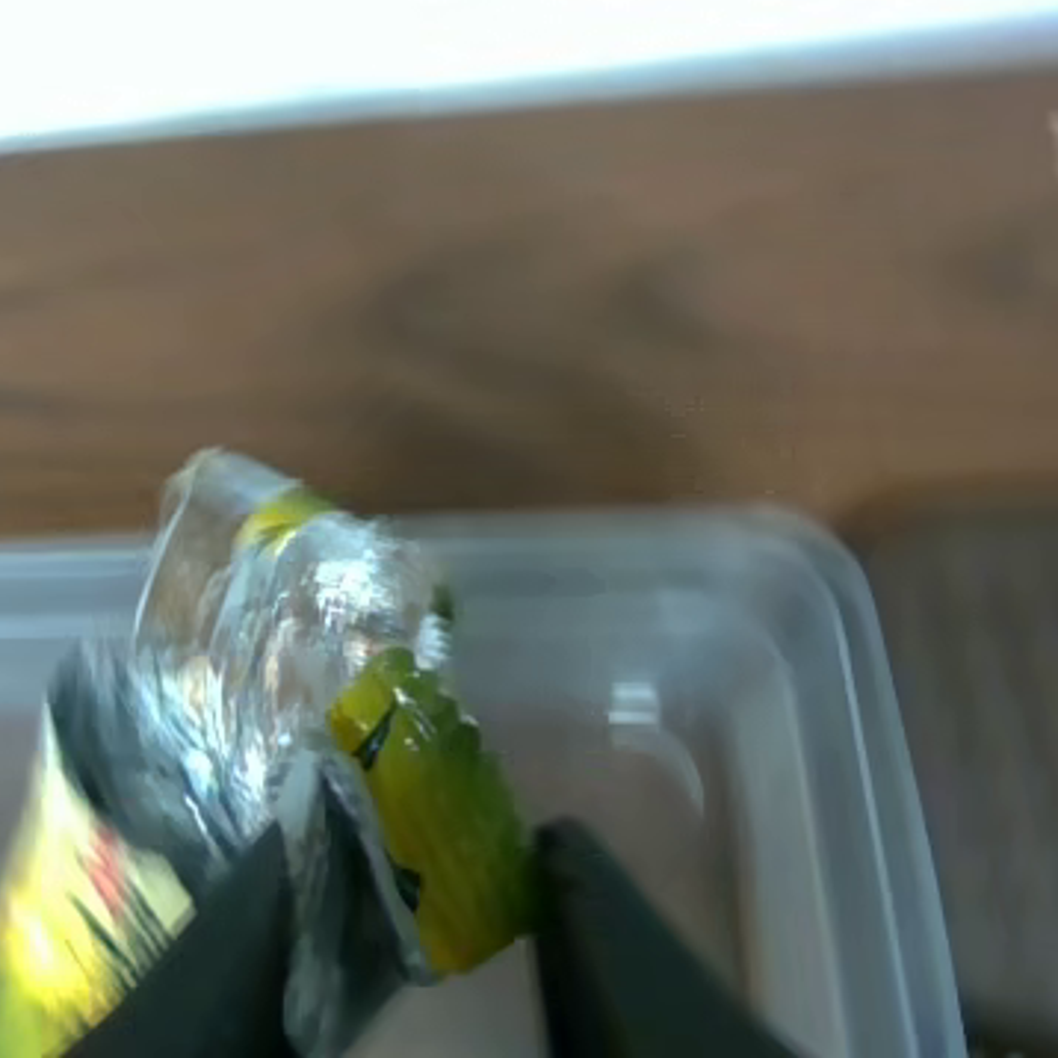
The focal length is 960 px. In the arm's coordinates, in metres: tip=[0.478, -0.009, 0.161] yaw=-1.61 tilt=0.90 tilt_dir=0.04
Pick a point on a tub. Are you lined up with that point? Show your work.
Tub: pixel (716, 633)
Spot straight below the gripper: (417, 866)
Gap right in the picture ≈ 0.054 m
Gap up in the picture ≈ 0.059 m
Picture right, in the arm's axes = (cos(yaw), sin(yaw)) = (cos(-1.61), sin(-1.61)) = (-0.039, -0.999)
Picture up, in the arm's axes = (-sin(yaw), cos(yaw)) = (0.999, -0.039)
Move = gap right · picture right + gap up · picture up = 0.054 · (-0.039, -0.999) + 0.059 · (0.999, -0.039) = (0.057, -0.056) m
New position = tip + move = (0.478, -0.009) + (0.057, -0.056) = (0.535, -0.065) m
Distance to move = √(0.057² + (-0.056)²) = 0.080 m
Lined up (within 0.02 m)? 0.080 ≥ 0.02, so no
